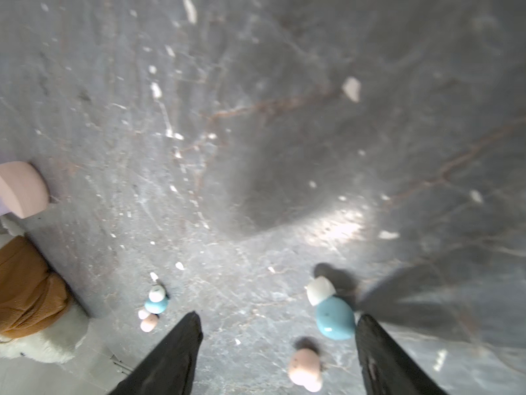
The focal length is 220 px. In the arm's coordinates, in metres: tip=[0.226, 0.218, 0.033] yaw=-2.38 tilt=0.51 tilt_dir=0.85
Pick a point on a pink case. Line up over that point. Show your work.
Pink case: at (18, 189)
Where the gripper would land: (298, 284)
Gap right in the image ≈ -0.267 m
Gap up in the image ≈ -0.002 m
Image right, in the arm's axes = (cos(yaw), sin(yaw)) = (cos(-2.38), sin(-2.38)) = (-0.724, -0.690)
Image up, in the arm's axes = (-sin(yaw), cos(yaw)) = (0.690, -0.724)
Move = gap right × image right + gap up × image up = -0.267 × (-0.724, -0.690) + (-0.002) × (0.690, -0.724) = (0.192, 0.186) m
Target = tip + move = (0.226, 0.218) + (0.192, 0.186) = (0.418, 0.404) m
Distance to move = √(0.192² + 0.186²) = 0.267 m
Lined up to begin with (within 0.02 m)? 0.267 ≥ 0.02, so no
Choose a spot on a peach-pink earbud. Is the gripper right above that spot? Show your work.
Peach-pink earbud: at (305, 370)
Where the gripper would land: (298, 284)
Gap right in the image ≈ 0.012 m
Gap up in the image ≈ -0.047 m
Image right, in the arm's axes = (cos(yaw), sin(yaw)) = (cos(-2.38), sin(-2.38)) = (-0.724, -0.690)
Image up, in the arm's axes = (-sin(yaw), cos(yaw)) = (0.690, -0.724)
Move = gap right × image right + gap up × image up = 0.012 × (-0.724, -0.690) + (-0.047) × (0.690, -0.724) = (-0.041, 0.026) m
Target = tip + move = (0.226, 0.218) + (-0.041, 0.026) = (0.185, 0.244) m
Distance to move = √((-0.041)² + 0.026²) = 0.049 m
Lined up (within 0.02 m)? 0.049 ≥ 0.02, so no
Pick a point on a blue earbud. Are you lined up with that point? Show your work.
Blue earbud: at (334, 318)
Where the gripper would land: (298, 284)
Gap right in the image ≈ 0.021 m
Gap up in the image ≈ 0.001 m
Image right, in the arm's axes = (cos(yaw), sin(yaw)) = (cos(-2.38), sin(-2.38)) = (-0.724, -0.690)
Image up, in the arm's axes = (-sin(yaw), cos(yaw)) = (0.690, -0.724)
Move = gap right × image right + gap up × image up = 0.021 × (-0.724, -0.690) + 0.001 × (0.690, -0.724) = (-0.015, -0.015) m
Target = tip + move = (0.226, 0.218) + (-0.015, -0.015) = (0.211, 0.203) m
Distance to move = √((-0.015)² + (-0.015)²) = 0.021 m
Lined up (within 0.02 m)? 0.021 ≥ 0.02, so no
